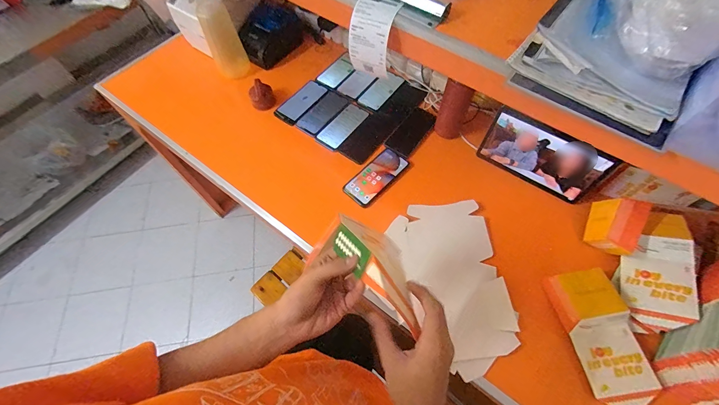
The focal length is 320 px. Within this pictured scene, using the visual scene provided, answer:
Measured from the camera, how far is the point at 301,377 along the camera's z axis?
36.6cm

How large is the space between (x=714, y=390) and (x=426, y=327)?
0.532 metres

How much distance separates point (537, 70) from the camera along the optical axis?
45.4 cm

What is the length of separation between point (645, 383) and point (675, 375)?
0.187 feet

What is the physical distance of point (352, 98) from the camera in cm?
88.9

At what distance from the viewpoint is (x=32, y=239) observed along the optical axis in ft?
4.728

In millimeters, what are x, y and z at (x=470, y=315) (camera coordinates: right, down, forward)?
(223, 226, 635)

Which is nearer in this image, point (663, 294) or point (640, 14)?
point (640, 14)

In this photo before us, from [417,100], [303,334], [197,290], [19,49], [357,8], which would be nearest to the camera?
[303,334]

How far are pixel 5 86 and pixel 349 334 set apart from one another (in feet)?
4.996

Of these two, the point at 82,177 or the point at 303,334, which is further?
the point at 82,177

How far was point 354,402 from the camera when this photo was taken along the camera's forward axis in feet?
1.248

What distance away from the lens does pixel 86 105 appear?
1.562 m

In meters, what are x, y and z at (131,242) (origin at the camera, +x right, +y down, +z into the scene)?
(-1.072, 0.187, 1.487)

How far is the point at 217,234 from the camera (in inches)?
61.93

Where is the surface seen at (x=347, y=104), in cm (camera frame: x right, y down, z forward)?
(-3.4, -27.3, 87.7)

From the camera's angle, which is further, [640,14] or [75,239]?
[75,239]

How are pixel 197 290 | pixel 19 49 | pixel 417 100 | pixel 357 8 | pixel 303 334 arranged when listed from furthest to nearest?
pixel 197 290
pixel 19 49
pixel 417 100
pixel 357 8
pixel 303 334

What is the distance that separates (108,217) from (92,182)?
0.203m

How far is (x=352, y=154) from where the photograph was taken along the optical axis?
96.3cm

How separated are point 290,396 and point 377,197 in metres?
0.490

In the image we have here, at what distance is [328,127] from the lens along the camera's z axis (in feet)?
2.752

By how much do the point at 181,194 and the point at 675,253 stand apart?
1785 millimetres
